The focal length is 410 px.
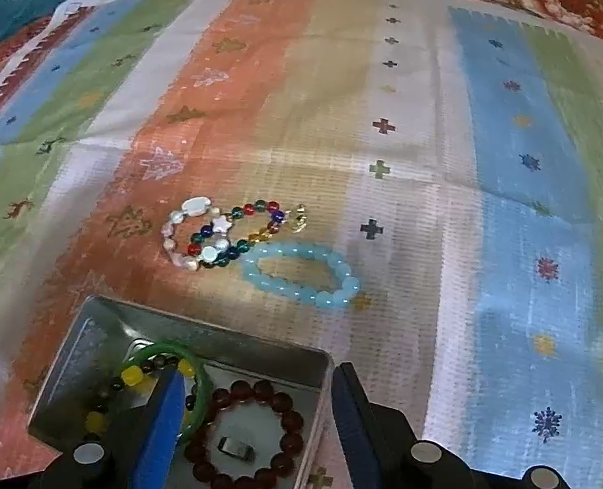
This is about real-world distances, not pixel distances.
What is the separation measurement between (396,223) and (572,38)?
20.69 inches

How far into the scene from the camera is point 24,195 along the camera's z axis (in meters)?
0.34

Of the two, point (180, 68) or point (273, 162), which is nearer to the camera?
point (273, 162)

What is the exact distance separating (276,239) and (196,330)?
110 mm

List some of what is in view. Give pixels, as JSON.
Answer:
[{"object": "brown bead bracelet", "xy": [246, 434]}]

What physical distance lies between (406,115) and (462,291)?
0.18 meters

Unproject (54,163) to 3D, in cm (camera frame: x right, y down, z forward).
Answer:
(-24.9, -8.9, 35.6)

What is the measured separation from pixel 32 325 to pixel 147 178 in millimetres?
160

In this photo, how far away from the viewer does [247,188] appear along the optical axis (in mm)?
324

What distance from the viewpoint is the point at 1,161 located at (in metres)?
0.37

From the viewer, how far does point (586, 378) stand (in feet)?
0.73

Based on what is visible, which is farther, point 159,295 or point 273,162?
point 273,162

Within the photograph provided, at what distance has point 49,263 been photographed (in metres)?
0.29

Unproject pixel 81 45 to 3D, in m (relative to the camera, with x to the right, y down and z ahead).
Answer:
(-0.331, -0.319, 0.511)

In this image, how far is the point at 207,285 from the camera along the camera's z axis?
0.28 m

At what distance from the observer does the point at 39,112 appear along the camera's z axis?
41.7 cm

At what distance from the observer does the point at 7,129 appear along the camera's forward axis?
40.9 cm

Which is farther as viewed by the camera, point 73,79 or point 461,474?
point 73,79
